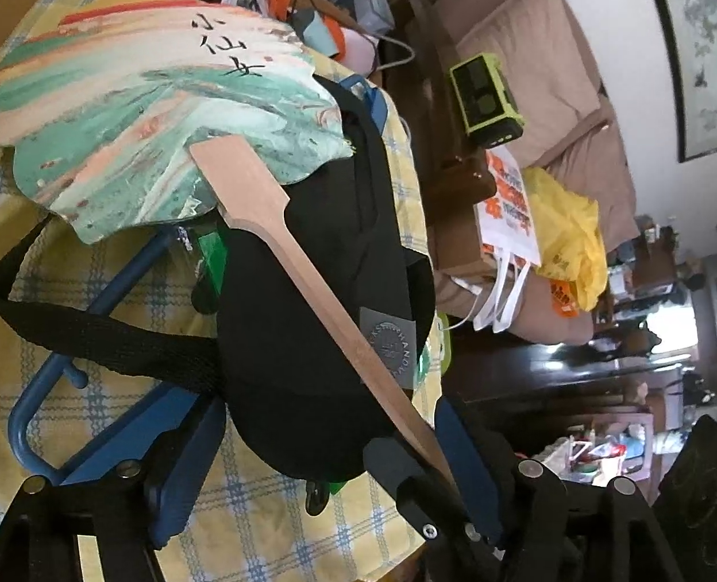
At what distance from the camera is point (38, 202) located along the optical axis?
7.9 centimetres

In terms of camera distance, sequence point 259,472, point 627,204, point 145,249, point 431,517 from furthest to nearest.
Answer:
point 627,204 → point 259,472 → point 145,249 → point 431,517

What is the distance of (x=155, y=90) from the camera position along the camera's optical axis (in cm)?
12.0

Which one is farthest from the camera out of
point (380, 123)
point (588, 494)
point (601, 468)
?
point (601, 468)

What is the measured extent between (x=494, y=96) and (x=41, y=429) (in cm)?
59.0

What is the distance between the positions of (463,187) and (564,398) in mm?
2153

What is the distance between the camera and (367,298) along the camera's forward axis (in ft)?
0.501

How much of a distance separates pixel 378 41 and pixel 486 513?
2.584ft

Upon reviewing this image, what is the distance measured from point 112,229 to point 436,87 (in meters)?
0.564

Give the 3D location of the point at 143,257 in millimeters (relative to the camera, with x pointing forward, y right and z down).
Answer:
(117, -81, -13)

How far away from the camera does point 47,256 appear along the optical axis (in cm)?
10.3

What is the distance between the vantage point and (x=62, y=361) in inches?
3.53

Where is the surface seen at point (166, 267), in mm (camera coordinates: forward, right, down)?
(140, -84, -11)

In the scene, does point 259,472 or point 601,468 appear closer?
point 259,472

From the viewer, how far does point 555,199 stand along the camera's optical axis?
3.119ft

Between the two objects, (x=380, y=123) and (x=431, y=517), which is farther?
(x=380, y=123)

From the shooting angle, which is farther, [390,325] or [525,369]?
[525,369]

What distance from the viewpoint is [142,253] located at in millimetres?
117

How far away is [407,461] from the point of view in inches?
4.27

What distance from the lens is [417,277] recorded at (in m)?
0.193

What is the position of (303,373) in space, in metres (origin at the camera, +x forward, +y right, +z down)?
(0.112, -0.018, 0.027)

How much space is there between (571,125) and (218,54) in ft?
3.725
